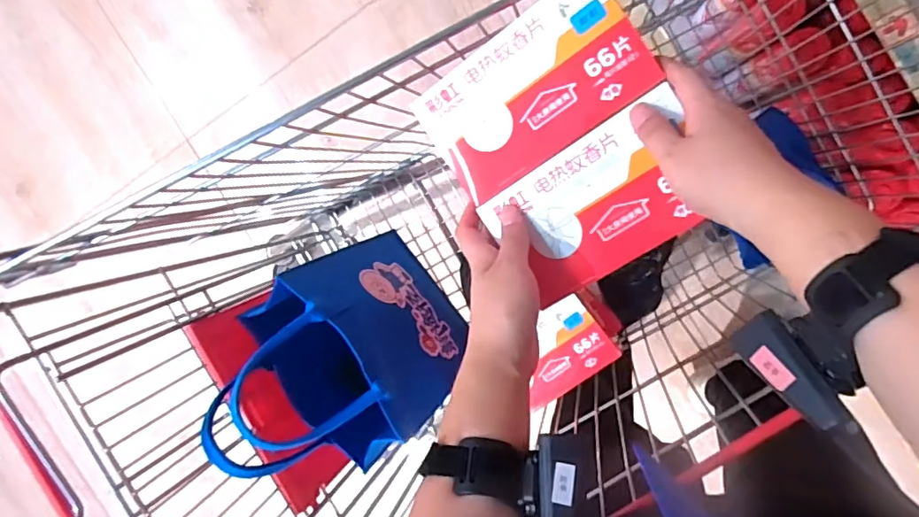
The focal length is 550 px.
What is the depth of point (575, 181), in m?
0.426
